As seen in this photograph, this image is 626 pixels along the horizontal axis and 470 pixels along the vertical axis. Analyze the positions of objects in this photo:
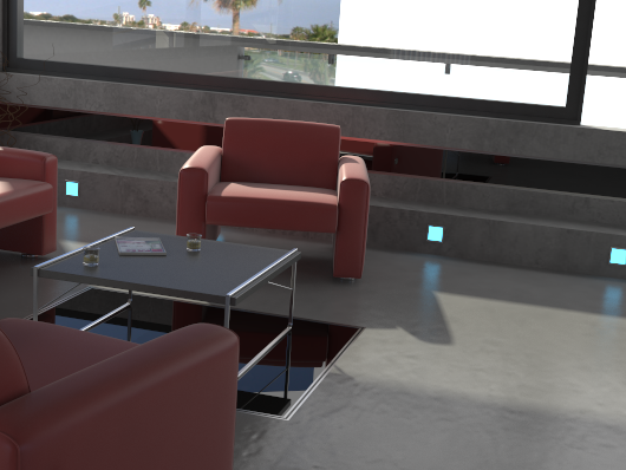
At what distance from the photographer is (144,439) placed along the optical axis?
9.26 feet

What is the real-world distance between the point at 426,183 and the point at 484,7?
134cm

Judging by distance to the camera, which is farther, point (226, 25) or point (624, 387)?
point (226, 25)

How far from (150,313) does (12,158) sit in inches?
61.1

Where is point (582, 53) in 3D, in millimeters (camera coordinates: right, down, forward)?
(1920, -1290, 7478)

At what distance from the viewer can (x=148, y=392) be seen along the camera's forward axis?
9.23 feet

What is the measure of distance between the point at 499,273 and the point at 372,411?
9.34ft

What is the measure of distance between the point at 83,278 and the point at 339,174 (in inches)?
95.5

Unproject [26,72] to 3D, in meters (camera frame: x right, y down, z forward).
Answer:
(-2.37, -1.34, 8.68)

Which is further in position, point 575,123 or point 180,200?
point 575,123

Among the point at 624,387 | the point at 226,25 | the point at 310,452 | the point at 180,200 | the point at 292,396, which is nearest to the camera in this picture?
the point at 310,452

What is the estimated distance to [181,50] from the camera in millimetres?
8354

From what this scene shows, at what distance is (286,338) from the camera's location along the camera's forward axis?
5.37m

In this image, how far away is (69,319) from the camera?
543 centimetres

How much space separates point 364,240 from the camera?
6.47m

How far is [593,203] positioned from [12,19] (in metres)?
4.88

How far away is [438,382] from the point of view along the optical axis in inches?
192

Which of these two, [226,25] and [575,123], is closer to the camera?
[575,123]

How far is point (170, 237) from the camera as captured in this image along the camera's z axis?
5539mm

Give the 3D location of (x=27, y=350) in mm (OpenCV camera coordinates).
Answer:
(-922, 373, 3380)

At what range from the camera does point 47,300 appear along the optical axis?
572cm

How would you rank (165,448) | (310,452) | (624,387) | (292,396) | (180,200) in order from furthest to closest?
(180,200) > (624,387) > (292,396) > (310,452) > (165,448)

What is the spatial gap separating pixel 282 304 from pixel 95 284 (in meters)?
1.54
